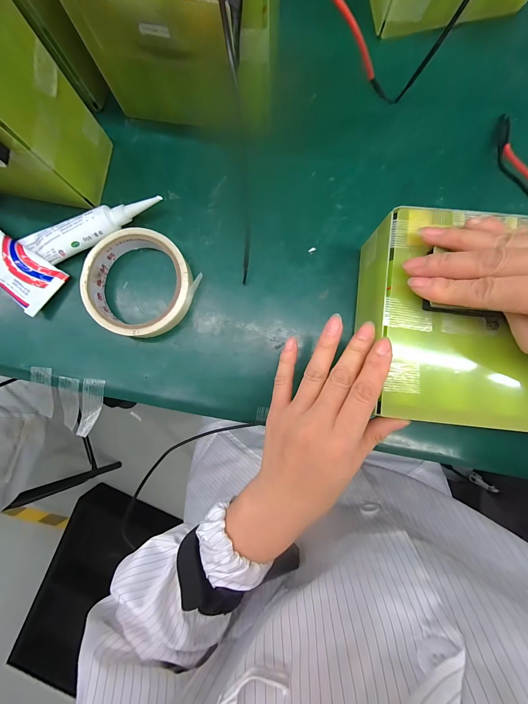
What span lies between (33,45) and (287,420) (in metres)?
0.299

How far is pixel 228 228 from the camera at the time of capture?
26.9cm

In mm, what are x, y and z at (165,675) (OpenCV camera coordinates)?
(-67, 221, 191)

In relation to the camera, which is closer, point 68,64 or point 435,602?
point 435,602

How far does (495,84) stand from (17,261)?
1.558 ft

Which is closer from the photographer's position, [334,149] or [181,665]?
[181,665]

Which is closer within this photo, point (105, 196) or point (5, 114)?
point (5, 114)

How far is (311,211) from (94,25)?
0.198 metres

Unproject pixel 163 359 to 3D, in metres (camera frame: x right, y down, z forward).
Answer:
(-0.095, 0.008, 0.264)

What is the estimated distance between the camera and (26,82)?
7.23 inches

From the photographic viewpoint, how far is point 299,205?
0.268 meters

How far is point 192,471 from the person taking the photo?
0.469 m

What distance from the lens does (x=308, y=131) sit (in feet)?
0.874

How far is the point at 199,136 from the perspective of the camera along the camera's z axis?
27.0cm

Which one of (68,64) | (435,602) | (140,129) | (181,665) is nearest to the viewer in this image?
(435,602)

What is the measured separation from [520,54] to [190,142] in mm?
324

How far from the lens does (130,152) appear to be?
10.85 inches

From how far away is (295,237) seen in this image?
0.267m

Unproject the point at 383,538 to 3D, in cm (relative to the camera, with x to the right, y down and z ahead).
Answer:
(9.5, 14.7, 22.1)

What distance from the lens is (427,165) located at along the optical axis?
266mm

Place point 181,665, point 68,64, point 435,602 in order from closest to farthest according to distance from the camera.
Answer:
point 435,602 < point 181,665 < point 68,64

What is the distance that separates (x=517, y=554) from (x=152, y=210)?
403 mm

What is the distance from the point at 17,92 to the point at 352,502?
44.2 cm
